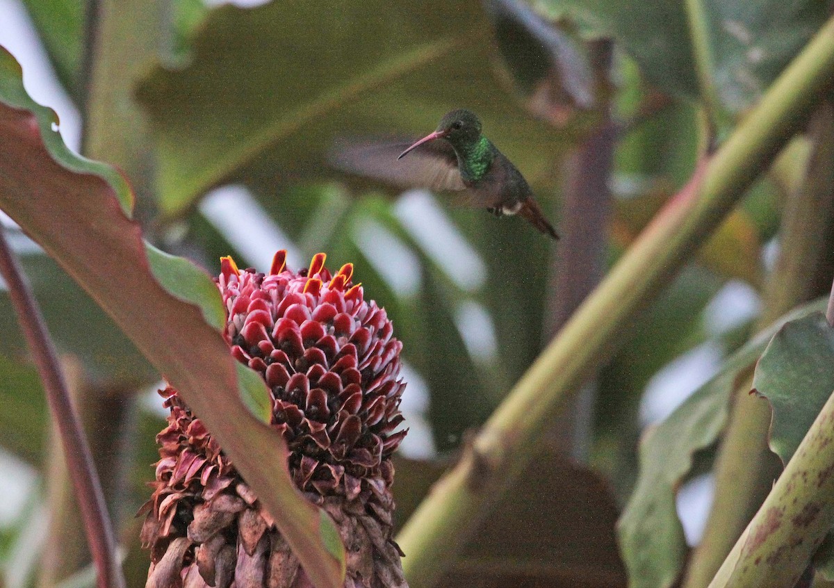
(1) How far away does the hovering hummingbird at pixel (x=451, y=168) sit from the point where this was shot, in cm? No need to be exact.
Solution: Approximately 74cm.
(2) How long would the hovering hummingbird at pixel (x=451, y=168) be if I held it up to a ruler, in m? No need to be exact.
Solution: About 0.10m.
